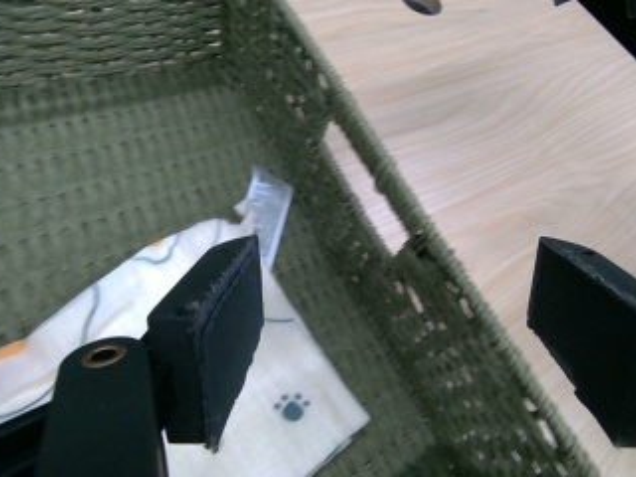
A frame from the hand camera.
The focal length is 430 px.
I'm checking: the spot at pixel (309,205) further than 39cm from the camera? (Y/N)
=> N
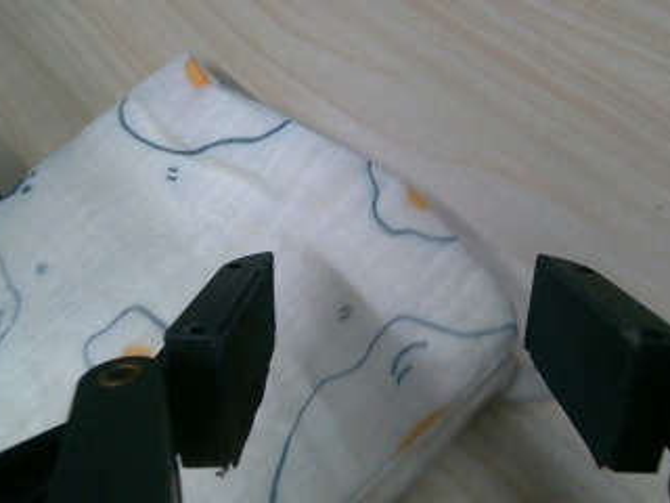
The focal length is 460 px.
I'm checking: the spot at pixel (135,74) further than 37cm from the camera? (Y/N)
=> N
